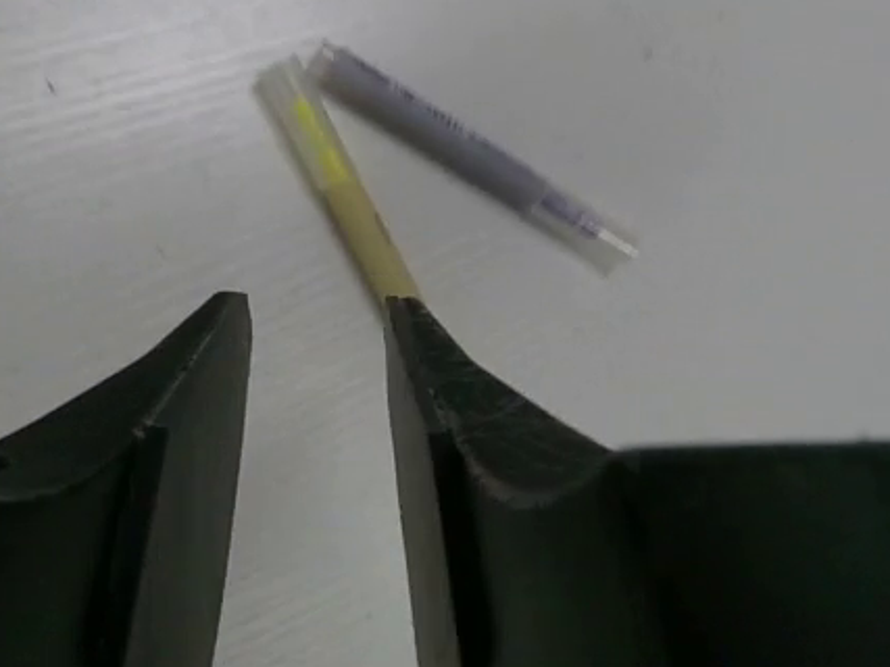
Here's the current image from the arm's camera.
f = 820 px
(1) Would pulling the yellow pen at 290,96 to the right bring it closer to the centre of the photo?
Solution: yes
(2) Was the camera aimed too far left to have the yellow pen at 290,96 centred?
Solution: no
